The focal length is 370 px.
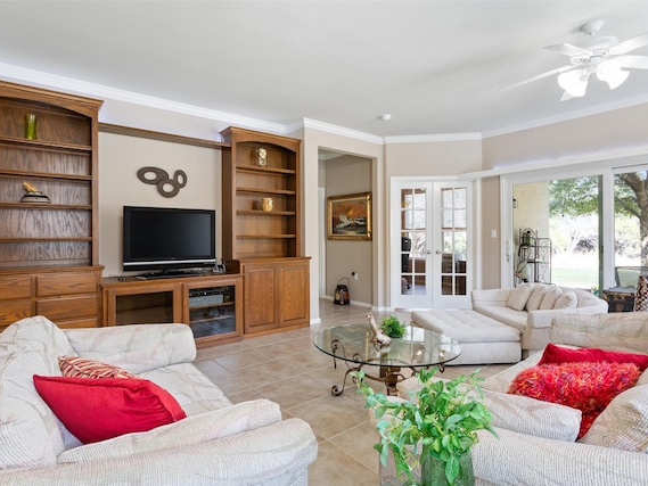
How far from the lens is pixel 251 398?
2.66m

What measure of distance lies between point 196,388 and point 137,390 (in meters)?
0.87

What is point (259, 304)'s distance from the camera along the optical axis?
4351 millimetres

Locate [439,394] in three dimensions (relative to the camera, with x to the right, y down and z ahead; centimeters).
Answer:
(24, 32, 78)

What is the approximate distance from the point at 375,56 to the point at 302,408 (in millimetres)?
2818

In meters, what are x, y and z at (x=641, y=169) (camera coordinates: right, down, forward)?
(3.49, -0.81, 4.14)

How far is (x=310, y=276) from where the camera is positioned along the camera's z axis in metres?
4.90

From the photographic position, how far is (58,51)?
301 cm

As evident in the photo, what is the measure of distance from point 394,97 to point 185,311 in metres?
3.18

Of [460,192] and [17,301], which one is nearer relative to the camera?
[17,301]

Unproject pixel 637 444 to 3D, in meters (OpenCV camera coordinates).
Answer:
(0.75, 0.48, 0.90)

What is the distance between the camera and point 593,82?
3.71 meters

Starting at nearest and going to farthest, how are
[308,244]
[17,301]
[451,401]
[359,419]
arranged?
[451,401], [359,419], [17,301], [308,244]

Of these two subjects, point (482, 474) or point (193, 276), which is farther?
point (193, 276)

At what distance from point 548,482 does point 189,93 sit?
4196mm

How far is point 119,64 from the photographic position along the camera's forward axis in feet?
10.6

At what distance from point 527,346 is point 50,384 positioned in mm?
3318

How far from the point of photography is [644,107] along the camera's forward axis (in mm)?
4076

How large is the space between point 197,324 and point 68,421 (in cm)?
287

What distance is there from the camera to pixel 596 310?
309cm

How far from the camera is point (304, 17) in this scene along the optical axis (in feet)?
8.39

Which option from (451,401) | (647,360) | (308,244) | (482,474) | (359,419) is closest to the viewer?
(451,401)
